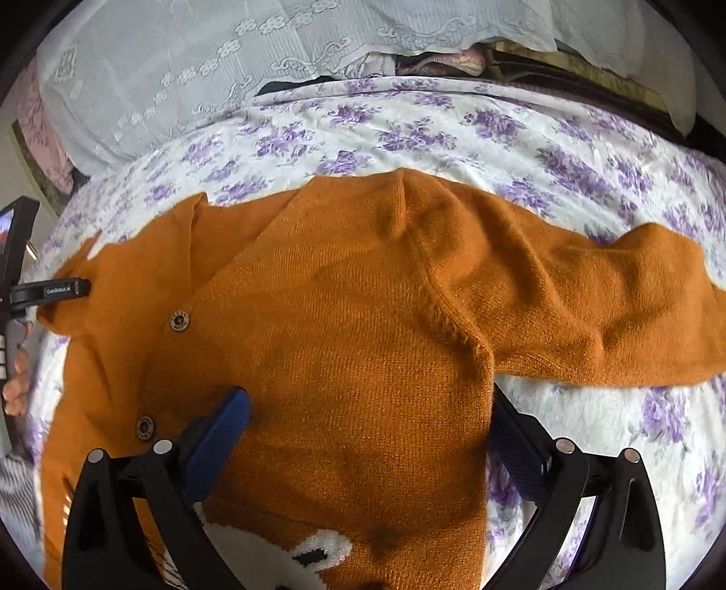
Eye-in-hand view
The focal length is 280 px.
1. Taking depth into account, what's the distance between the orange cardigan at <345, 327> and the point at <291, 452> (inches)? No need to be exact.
2 inches
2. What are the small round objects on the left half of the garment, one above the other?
They are buttons on the front of the garment.
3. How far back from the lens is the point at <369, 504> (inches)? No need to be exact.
3 inches
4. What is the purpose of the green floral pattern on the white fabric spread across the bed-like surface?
The floral pattern on the white fabric is purple rather than green.
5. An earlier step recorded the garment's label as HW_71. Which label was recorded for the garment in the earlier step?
The label recorded for the garment was HW_71.
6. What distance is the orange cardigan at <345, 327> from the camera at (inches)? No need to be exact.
5 inches
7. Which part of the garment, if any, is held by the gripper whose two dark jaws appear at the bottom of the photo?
None; nothing is clearly gripped.
